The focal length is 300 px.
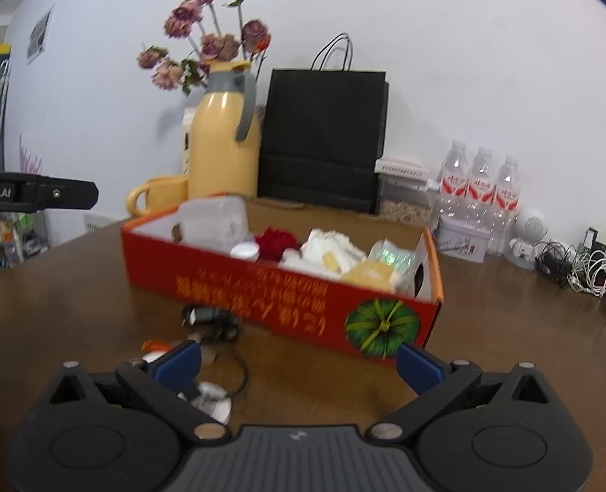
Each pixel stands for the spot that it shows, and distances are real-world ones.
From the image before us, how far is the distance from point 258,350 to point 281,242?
0.448 feet

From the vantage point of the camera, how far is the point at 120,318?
25.5cm

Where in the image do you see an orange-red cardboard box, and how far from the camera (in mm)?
(259, 292), 251 mm

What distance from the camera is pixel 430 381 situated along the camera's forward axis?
0.312ft

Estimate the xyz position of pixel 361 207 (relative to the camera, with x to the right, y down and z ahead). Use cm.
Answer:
(11.7, -7.8, 59.0)

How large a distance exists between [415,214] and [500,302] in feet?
0.772

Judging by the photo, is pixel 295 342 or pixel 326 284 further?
pixel 295 342

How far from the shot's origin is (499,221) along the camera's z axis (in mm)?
552

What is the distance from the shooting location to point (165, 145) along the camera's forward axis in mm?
863

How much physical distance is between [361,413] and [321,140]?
0.523 m

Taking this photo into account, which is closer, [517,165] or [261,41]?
[261,41]

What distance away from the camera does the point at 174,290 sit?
0.952 ft

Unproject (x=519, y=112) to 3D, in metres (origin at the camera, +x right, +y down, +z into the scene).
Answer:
(0.491, -0.320, 0.504)

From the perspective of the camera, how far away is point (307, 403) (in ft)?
0.637

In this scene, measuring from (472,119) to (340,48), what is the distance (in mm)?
349

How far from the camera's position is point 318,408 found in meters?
0.190

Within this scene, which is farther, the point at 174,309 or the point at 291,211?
the point at 291,211

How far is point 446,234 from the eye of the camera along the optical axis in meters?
0.526
